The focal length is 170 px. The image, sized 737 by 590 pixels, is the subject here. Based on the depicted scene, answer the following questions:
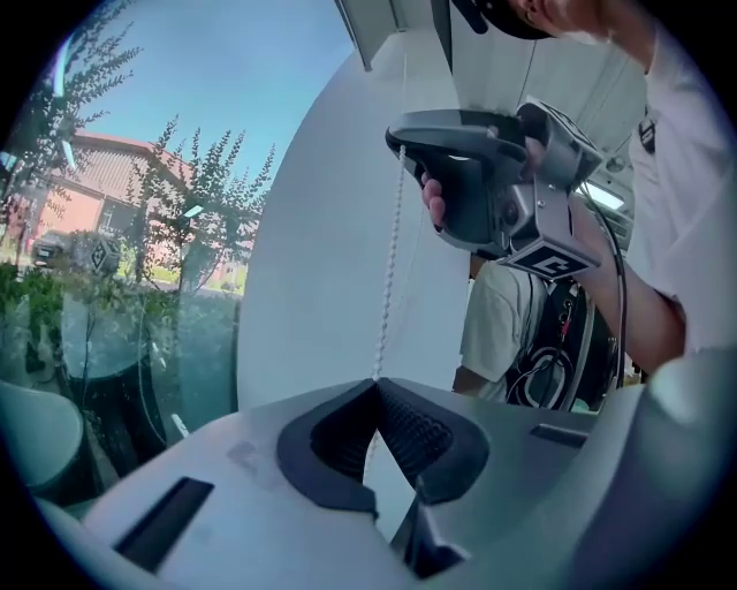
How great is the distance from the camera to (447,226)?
130 mm

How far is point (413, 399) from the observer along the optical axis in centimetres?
7.4

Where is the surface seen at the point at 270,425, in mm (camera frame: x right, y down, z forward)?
(-38, 49, 52)

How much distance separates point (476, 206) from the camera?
0.382ft

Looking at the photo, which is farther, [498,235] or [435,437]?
[498,235]

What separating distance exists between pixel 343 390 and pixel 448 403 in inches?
2.09

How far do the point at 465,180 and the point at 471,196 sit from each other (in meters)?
0.014

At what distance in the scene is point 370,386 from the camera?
0.093 meters

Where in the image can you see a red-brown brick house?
[93,190]

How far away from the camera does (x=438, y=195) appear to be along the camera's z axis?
12.4cm

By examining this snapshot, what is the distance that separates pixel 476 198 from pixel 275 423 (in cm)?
18.5

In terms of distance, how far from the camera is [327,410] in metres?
0.066

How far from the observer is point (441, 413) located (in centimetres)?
6.1

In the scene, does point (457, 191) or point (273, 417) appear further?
point (457, 191)

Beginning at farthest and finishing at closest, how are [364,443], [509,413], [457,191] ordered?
1. [457,191]
2. [364,443]
3. [509,413]

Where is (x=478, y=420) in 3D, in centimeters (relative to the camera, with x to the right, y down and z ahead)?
(4.1, 4.8, 5.2)

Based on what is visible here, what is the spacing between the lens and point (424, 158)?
11.8cm

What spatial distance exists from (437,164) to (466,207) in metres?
0.044
